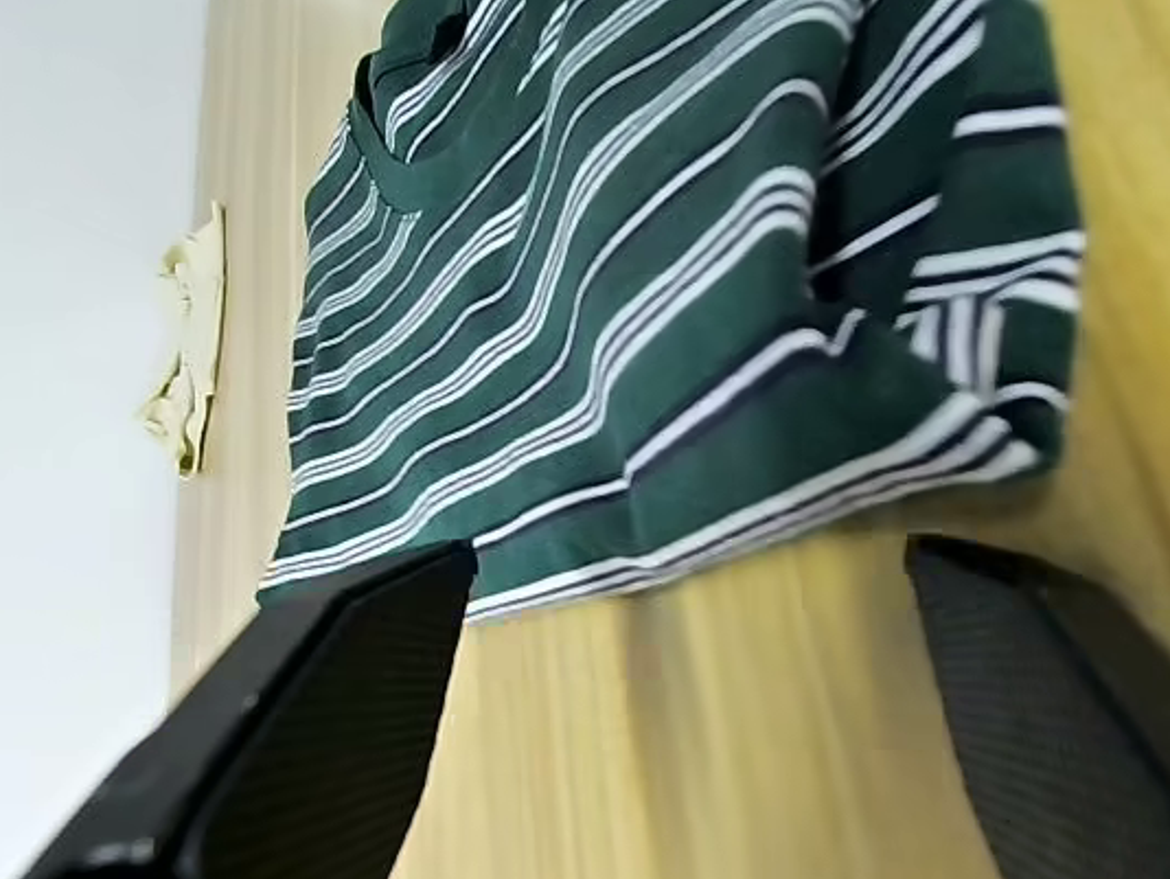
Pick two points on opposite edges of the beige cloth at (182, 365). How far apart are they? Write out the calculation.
Real span ~ 18.7 cm
Endpoints: (170, 452), (202, 227)
Span in pixels = sqrt((202 - 170)**2 + (452 - 227)**2) = 227 px
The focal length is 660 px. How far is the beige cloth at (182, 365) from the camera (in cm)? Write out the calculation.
Distance = focal length * real span / span in pixels = 660 * 18.7 / 227 = 54.4 cm
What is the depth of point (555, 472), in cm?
16.0
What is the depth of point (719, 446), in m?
0.110
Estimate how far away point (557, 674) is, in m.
0.166
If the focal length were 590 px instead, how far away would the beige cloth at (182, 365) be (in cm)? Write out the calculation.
Distance = focal length * real span / span in pixels = 590 * 18.7 / 227 = 48.6 cm
